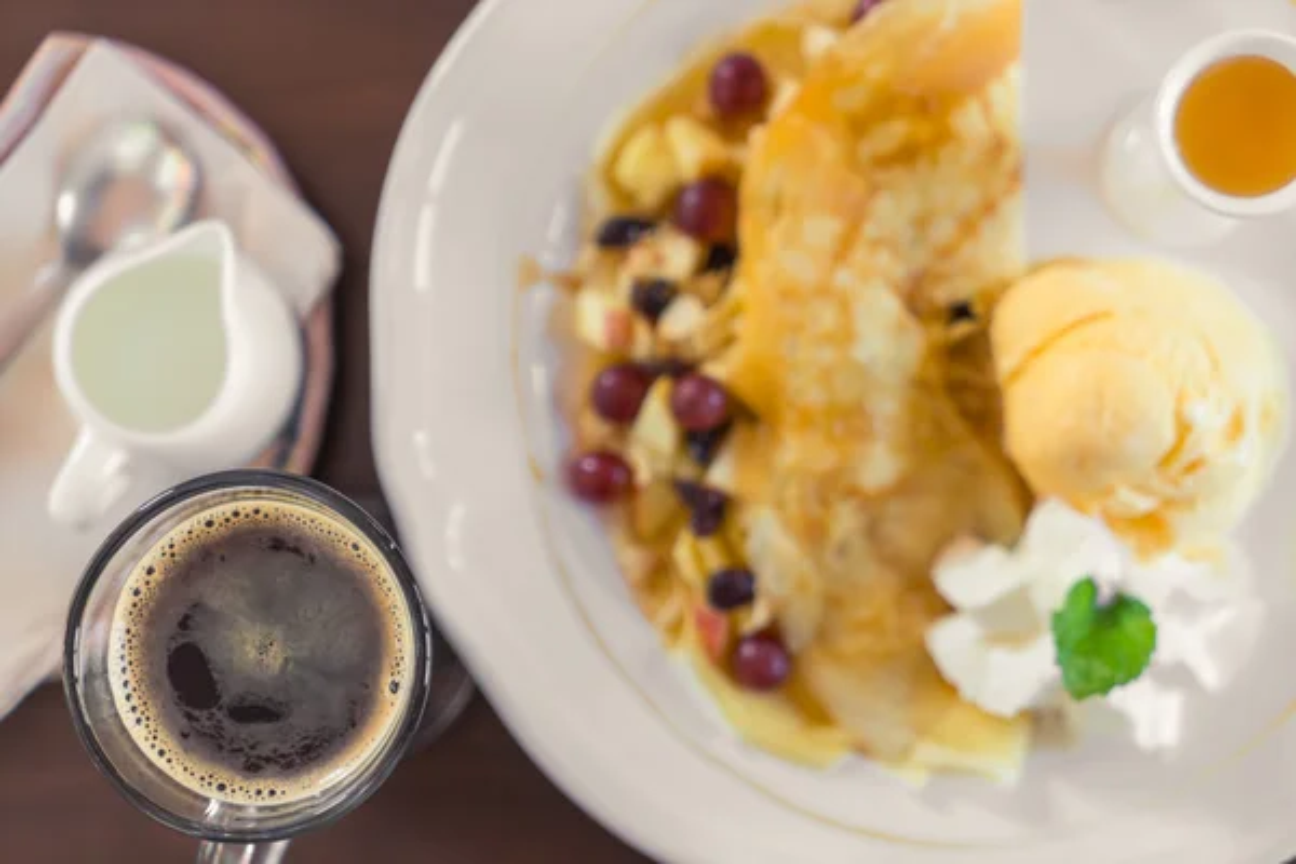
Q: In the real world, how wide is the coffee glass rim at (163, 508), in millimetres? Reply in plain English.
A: The span of the coffee glass rim at (163, 508) from edge to edge is 76 mm.
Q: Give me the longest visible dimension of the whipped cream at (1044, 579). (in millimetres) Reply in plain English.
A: The estimate for the length of the whipped cream at (1044, 579) is 72 mm.
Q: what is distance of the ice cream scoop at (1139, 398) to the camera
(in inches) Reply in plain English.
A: The ice cream scoop at (1139, 398) sits 15.5 in from the camera.
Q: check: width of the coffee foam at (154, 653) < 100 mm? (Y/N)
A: Y
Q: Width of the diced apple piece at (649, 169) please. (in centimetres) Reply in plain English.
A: The breadth of the diced apple piece at (649, 169) is about 1.8 cm.
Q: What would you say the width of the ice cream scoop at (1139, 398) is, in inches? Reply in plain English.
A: The ice cream scoop at (1139, 398) is approximately 2.4 in in width.
